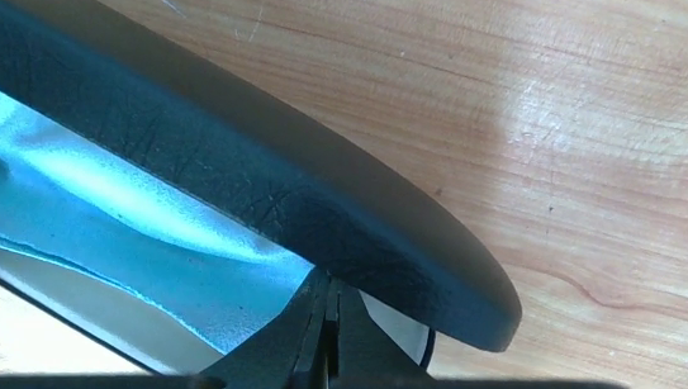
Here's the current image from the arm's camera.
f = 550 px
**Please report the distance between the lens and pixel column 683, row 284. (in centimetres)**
14.1

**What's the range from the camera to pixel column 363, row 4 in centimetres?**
13.5

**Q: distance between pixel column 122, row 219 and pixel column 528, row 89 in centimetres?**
11.3

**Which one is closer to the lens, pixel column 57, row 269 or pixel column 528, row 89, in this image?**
pixel column 528, row 89

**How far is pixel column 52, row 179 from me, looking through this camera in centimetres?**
15.2

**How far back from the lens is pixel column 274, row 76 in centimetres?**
14.5

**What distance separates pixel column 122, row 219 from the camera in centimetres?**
15.2

